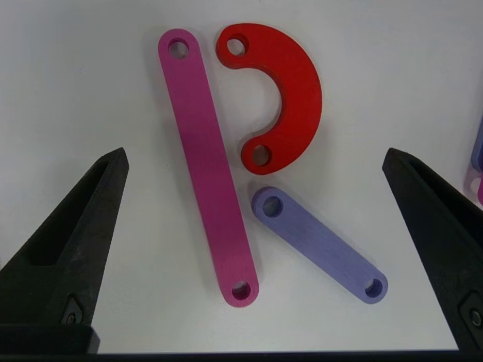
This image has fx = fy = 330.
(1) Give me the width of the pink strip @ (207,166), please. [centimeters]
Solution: about 1.8 centimeters
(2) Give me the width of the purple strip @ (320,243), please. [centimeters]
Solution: about 1.8 centimeters
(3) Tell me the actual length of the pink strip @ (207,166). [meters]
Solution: about 0.127 meters
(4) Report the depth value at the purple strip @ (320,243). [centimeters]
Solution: about 16.2 centimeters
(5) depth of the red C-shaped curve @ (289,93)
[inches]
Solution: about 6.0 inches
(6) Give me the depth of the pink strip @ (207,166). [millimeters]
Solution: about 147 millimeters
